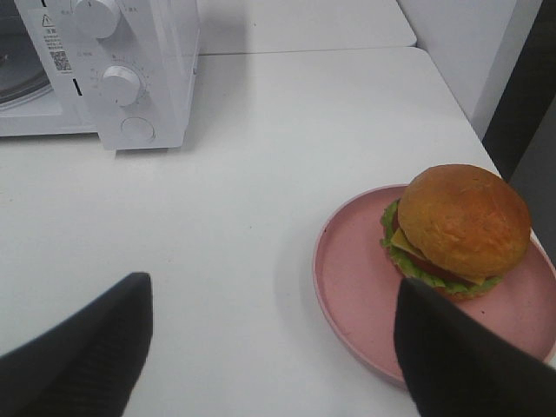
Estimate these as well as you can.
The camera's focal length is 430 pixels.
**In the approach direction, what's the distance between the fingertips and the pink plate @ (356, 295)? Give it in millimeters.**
230

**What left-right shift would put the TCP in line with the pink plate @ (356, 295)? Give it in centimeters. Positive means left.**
-7.5

